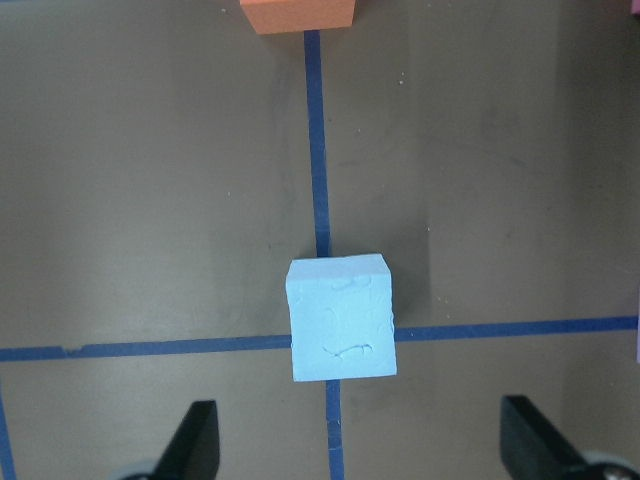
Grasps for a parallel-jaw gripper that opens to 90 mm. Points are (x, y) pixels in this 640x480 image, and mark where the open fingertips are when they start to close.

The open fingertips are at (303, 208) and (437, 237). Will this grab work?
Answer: No

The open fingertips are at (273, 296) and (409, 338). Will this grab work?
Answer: Yes

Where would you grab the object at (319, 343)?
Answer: [[276, 316], [404, 306]]

